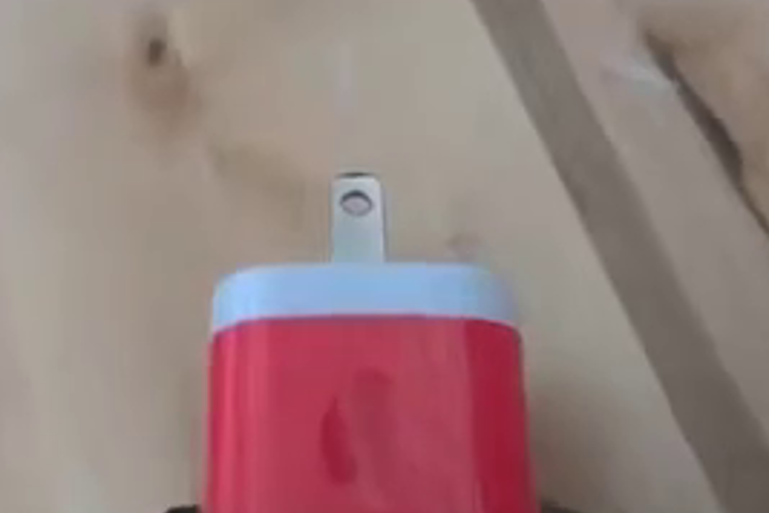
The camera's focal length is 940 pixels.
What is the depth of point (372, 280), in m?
0.090
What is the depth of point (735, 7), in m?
0.113
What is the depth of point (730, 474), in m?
0.101
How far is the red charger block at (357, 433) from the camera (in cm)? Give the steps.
Real size ≈ 3.0 cm
Edges: (205, 433), (525, 433)
Apparent size = 525 − 205 = 320 px
Depth = focal length × real size / apparent size = 940 × 3.0 / 320 = 8.8 cm
